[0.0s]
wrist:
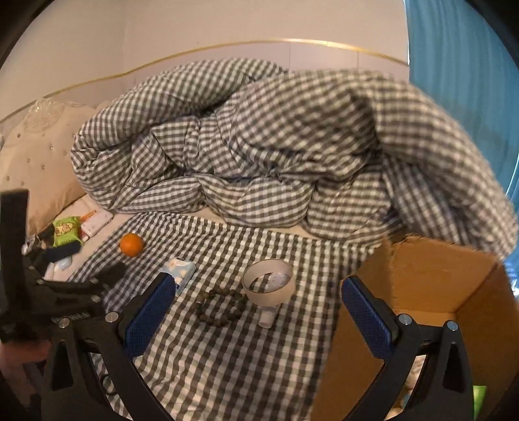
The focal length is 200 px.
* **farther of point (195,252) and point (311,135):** Point (195,252)
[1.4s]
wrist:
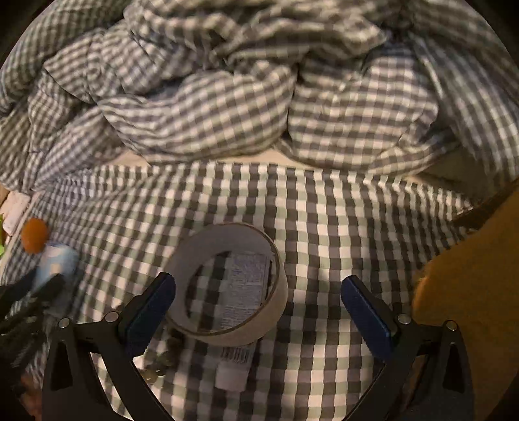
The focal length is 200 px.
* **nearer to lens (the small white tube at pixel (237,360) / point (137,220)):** The small white tube at pixel (237,360)
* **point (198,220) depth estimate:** 179 millimetres
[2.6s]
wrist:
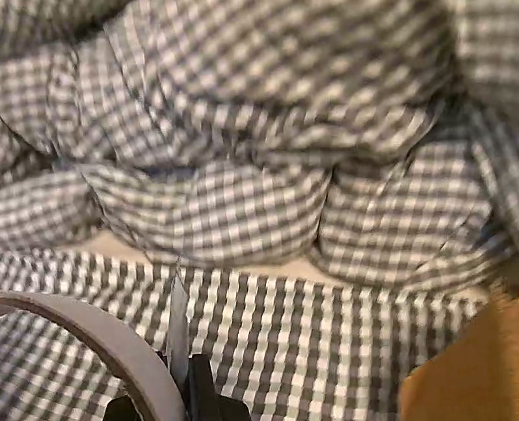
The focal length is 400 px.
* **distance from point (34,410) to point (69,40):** 413 millimetres
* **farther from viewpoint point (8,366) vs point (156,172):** Point (156,172)
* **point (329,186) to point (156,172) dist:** 186 millimetres
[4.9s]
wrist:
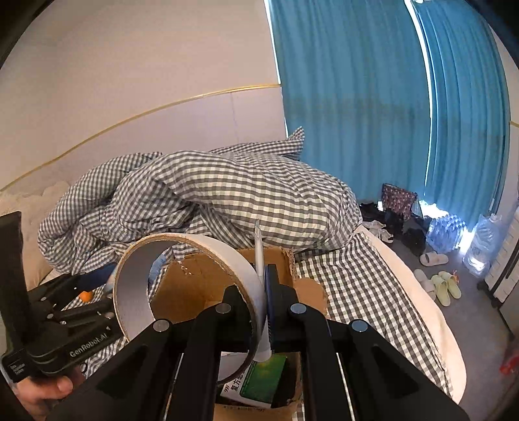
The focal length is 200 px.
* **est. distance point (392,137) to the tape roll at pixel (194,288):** 1863 millimetres
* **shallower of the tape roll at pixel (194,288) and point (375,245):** The tape roll at pixel (194,288)
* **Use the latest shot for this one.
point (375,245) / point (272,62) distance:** 1261 millimetres
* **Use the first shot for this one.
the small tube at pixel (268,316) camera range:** 274 millimetres
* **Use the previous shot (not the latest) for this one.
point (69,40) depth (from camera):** 420 millimetres
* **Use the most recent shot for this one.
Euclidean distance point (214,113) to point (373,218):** 1562 millimetres
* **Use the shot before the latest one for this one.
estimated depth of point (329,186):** 402 millimetres
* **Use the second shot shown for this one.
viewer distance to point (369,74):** 148 millimetres
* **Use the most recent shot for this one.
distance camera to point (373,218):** 1605 millimetres
